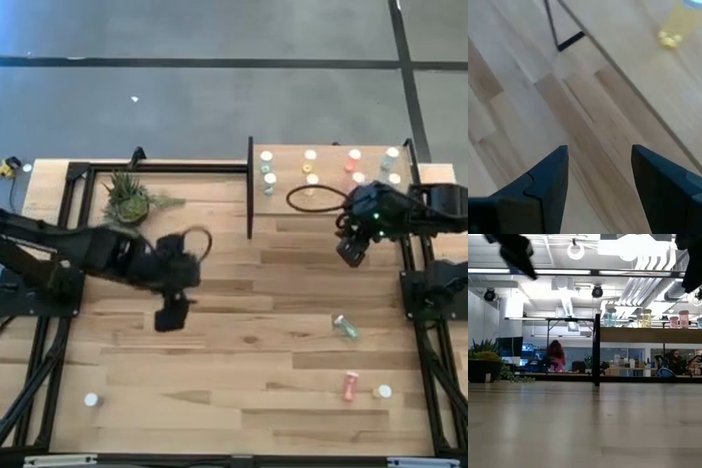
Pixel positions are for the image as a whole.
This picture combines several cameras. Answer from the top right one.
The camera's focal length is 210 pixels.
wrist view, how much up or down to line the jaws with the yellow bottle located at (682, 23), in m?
In the wrist camera image, the vertical offset of the yellow bottle located at (682, 23) from the gripper's pointing line is 0.068 metres up.
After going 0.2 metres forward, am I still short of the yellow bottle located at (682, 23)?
no
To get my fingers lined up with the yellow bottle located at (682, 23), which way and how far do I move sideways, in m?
The left/right gap between the gripper fingers and the yellow bottle located at (682, 23) measures 0.076 metres to the right.
